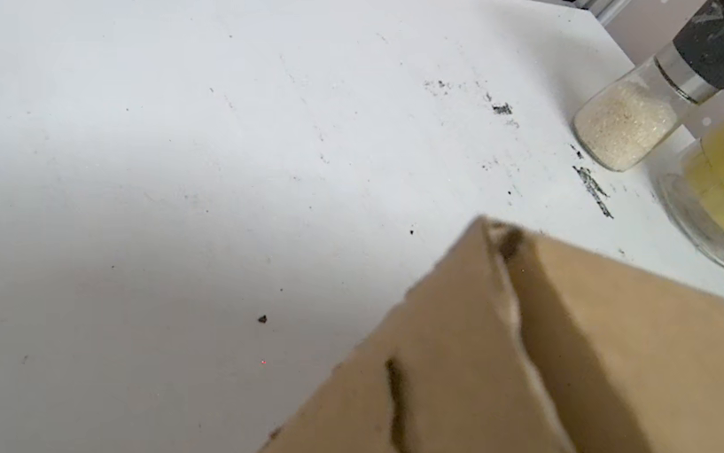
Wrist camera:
> please estimate depth for the surface at (75, 25)
a: 145.1 cm
b: 27.7 cm
c: 83.5 cm
d: 48.1 cm
b
> The surface at (99, 281) is how far from the camera?
a: 79.1 cm
b: 41.2 cm
c: 21.5 cm
d: 11.2 cm
c
> The surface at (550, 86) vs the surface at (1, 36), which is nearer the lens?
a: the surface at (550, 86)
b: the surface at (1, 36)
b
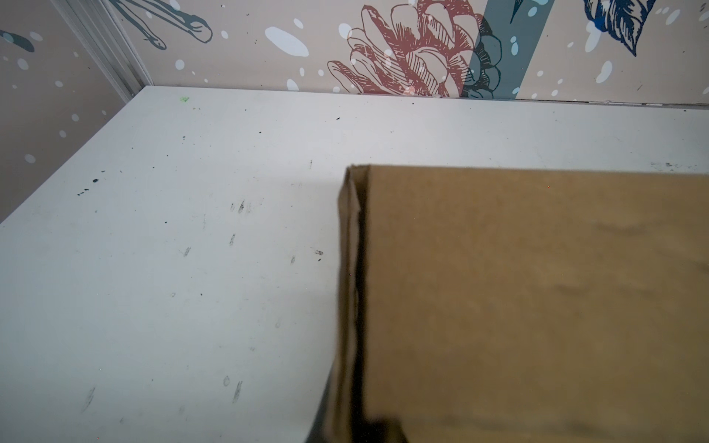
> please estimate depth for the surface at (140, 178)
a: 54.5 cm
b: 28.4 cm
b
> The surface at (304, 191) is how far from the camera?
a: 107.1 cm
b: 53.8 cm
c: 27.1 cm
d: 13.6 cm
c
> The surface at (150, 172) vs the surface at (534, 85), which is nearer the lens?
a: the surface at (534, 85)
b: the surface at (150, 172)
b
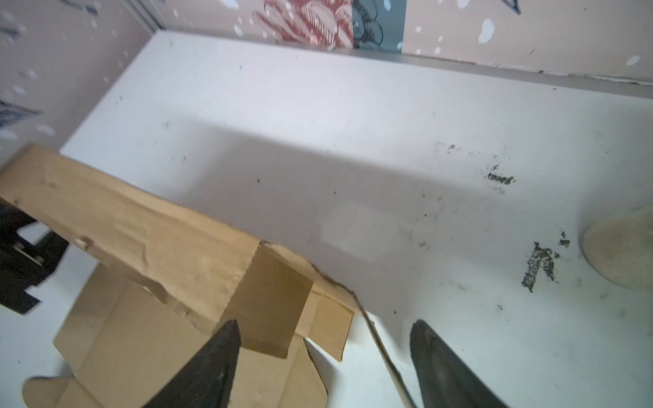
> please estimate depth for the surface at (419, 221)
a: 14.0 cm
b: 26.7 cm
b
> The surface at (411, 287) is how far from the camera?
a: 24.5 cm
b: 36.7 cm
c: 16.4 cm
a
> The surface at (493, 107) vs the surface at (221, 121), which is nearer the lens?
a: the surface at (221, 121)
b: the surface at (493, 107)
b
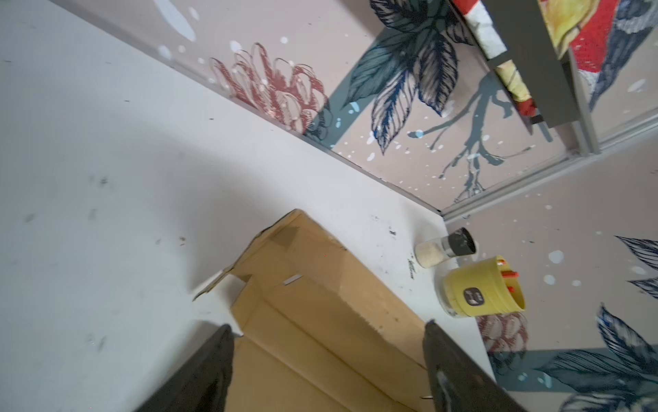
> please estimate depth for the surface at (404, 224)
a: 126.5 cm
b: 64.7 cm
b
> The surface at (393, 88) is how far from the camera?
a: 80.1 cm
b: 48.9 cm
b
> The surface at (377, 89) vs the surface at (511, 49), which is nearer the lens?
a: the surface at (511, 49)
b: the surface at (377, 89)
a
